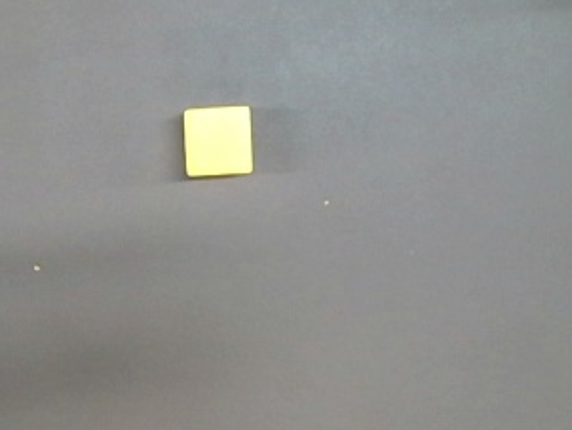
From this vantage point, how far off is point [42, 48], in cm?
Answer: 57.5 cm
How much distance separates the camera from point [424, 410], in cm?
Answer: 64.3 cm
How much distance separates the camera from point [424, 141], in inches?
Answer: 24.2 in
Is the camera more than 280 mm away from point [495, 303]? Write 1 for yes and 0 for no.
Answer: 1
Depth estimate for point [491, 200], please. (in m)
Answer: 0.626 m
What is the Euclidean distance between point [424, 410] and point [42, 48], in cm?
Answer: 43.8 cm
